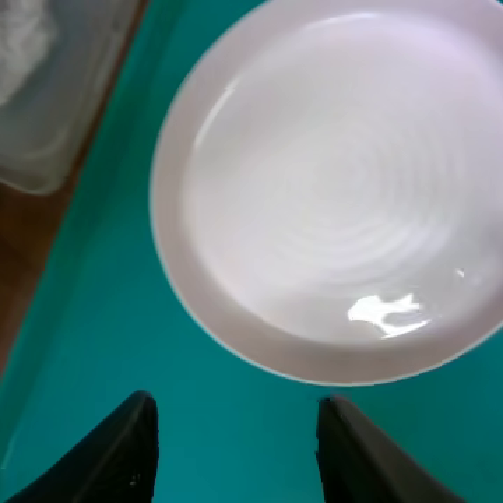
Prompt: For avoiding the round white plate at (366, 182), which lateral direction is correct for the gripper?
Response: left

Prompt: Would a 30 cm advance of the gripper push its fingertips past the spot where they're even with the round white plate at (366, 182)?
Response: yes

